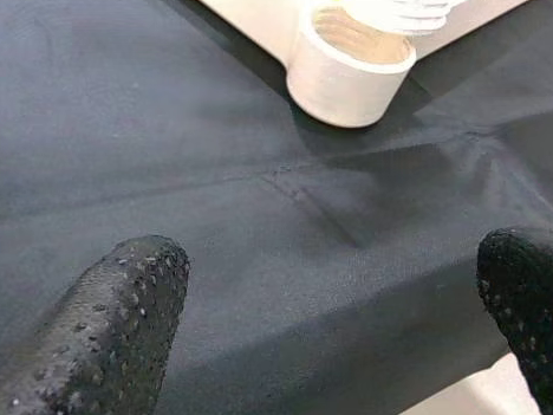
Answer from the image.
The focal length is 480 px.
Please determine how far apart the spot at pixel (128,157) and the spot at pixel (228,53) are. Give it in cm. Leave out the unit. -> 8.7
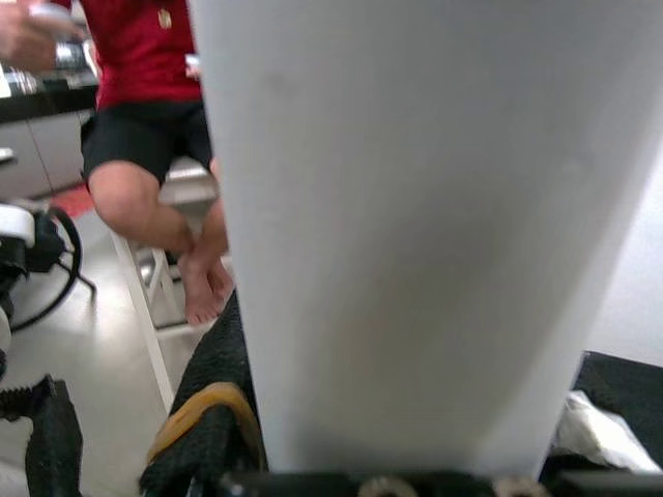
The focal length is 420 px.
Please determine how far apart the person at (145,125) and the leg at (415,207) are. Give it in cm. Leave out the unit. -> 103.5
